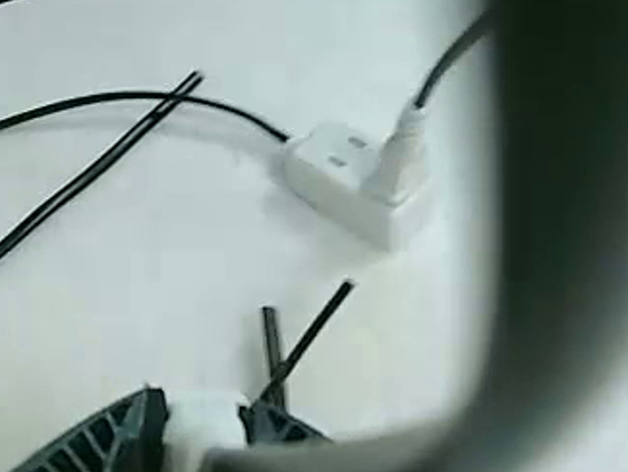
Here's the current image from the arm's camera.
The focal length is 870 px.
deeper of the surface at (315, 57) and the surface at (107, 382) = the surface at (315, 57)
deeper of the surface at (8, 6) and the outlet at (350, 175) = the surface at (8, 6)
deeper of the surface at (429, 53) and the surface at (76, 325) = the surface at (429, 53)
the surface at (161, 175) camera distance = 33.4 centimetres
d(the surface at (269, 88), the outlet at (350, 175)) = 7.2 centimetres
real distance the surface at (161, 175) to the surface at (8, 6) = 13.3 centimetres
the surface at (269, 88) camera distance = 36.2 centimetres
